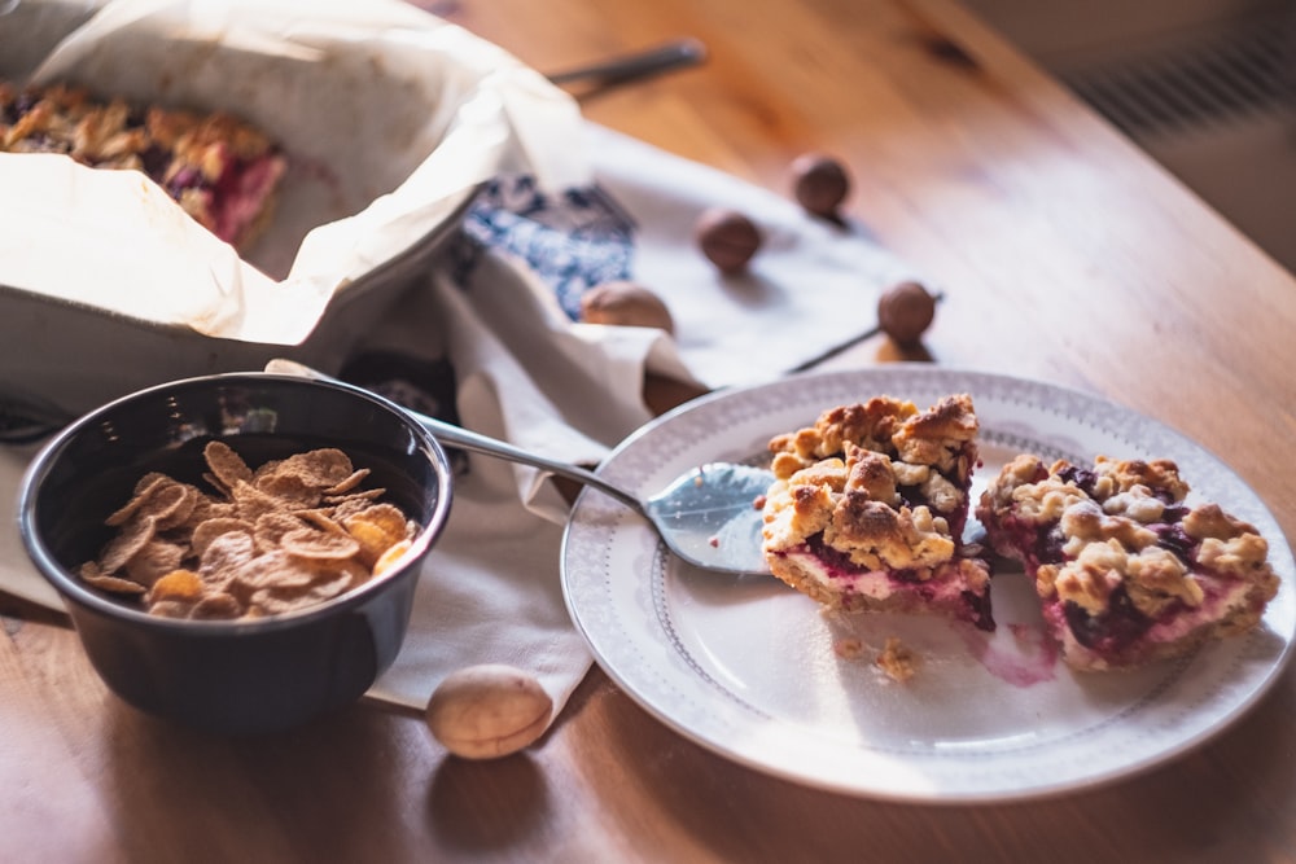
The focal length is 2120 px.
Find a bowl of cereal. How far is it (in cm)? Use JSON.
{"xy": [236, 544], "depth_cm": 63.2}
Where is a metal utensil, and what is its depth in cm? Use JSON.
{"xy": [674, 511], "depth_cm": 71.5}
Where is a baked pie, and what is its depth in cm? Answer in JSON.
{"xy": [1126, 558], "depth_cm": 63.7}
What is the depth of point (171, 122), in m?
0.85
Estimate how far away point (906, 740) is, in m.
0.64
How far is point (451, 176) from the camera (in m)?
0.76
